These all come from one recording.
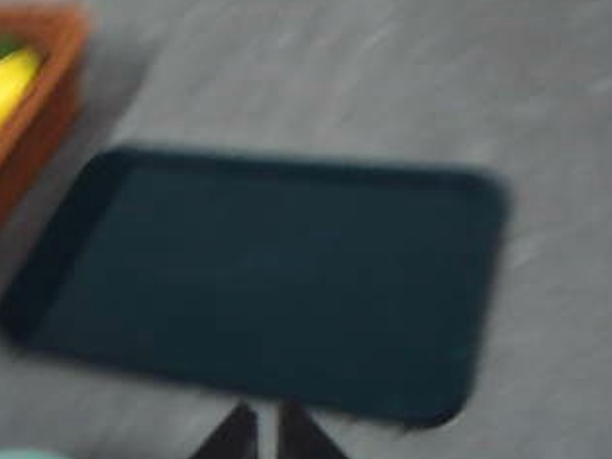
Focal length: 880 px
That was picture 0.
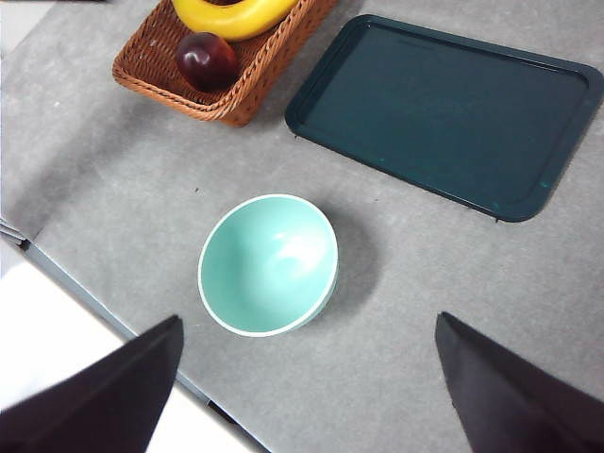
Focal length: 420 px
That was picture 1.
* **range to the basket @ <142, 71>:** 51 centimeters
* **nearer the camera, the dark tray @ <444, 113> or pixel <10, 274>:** the dark tray @ <444, 113>
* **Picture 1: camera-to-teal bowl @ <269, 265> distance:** 40 centimeters
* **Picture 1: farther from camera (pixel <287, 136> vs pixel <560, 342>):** pixel <287, 136>
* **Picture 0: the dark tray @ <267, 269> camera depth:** 48 centimeters
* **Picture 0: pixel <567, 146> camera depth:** 50 centimeters
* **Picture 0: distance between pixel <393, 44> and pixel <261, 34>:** 10 centimeters
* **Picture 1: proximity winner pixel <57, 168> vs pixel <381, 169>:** pixel <381, 169>
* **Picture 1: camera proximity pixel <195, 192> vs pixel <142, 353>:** pixel <142, 353>
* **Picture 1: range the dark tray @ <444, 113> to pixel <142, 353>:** 37 centimeters
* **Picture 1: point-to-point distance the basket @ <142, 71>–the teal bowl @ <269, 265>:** 30 centimeters
